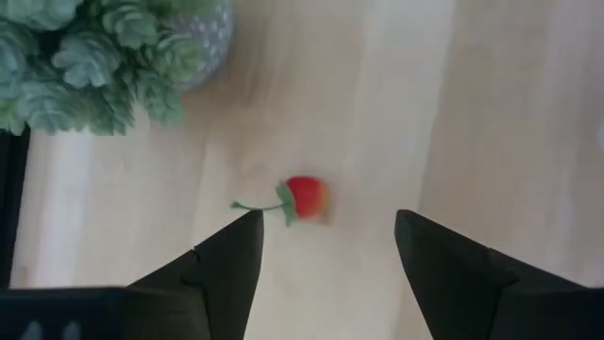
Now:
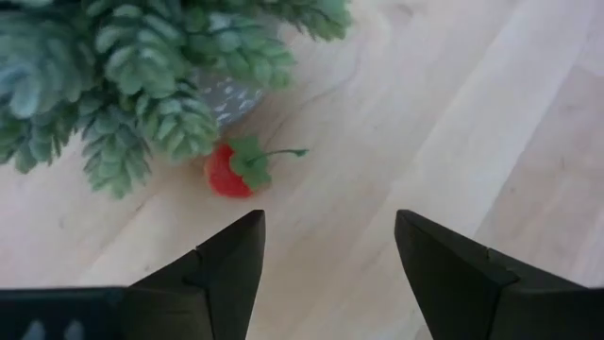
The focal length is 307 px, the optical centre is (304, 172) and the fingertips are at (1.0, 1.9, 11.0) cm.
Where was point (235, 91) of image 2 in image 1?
[207, 25]
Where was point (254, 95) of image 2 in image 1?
[224, 24]
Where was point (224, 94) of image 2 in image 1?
[200, 32]
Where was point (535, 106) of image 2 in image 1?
out of view
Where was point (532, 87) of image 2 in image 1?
out of view
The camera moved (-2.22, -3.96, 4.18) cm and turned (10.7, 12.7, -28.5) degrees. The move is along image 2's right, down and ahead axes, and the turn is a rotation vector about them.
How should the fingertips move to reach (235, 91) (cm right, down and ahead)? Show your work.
In image 1: (207, 25)
Lens distortion: small
Corrected for the turn = (207, 25) rotated by (-10.7, -12.7, 28.5) degrees = (211, 38)
Shift in y = 38 - 91 = -53 px
Pixels from centre = 38 - 172 = -134 px
Depth = (focal length * move down - pixels from centre * move ahead) / shift = (307 * (-3.96) - (-134) * 4.18) / (-53) = (-1215.72 - (-560.12)) / (-53) = -655.6 / (-53) = 12.4 cm
Right of the camera = (x - centre x) * depth / focal length = (235 - 304) * 12.4 / 307 = -2.8 cm
Down from the camera = (y - centre y) * depth / focal length = (91 - 172) * 12.4 / 307 = -3.3 cm
Offset = (right, down, depth) - fingertips = (-2.8, -3.3, 12.4) - (1.0, 1.9, 11.0) = (-3.8, -5.2, 1.4) cm
Between the fingers? no
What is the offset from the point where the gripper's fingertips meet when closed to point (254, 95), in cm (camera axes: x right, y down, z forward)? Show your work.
In image 1: (224, 24)
Lens distortion: small
Corrected for the turn = (224, 24) rotated by (-10.7, -12.7, 28.5) degrees = (226, 46)
Shift in y = 46 - 95 = -49 px
Pixels from centre = 46 - 172 = -126 px
Depth = (focal length * move down - pixels from centre * move ahead) / shift = (307 * (-3.96) - (-126) * 4.18) / (-49) = (-1215.72 - (-526.68)) / (-49) = -689.04 / (-49) = 14.1 cm
Right of the camera = (x - centre x) * depth / focal length = (254 - 304) * 14.1 / 307 = -2.3 cm
Down from the camera = (y - centre y) * depth / focal length = (95 - 172) * 14.1 / 307 = -3.5 cm
Offset = (right, down, depth) - fingertips = (-2.3, -3.5, 14.1) - (1.0, 1.9, 11.0) = (-3.3, -5.4, 3.1) cm
Between the fingers? no
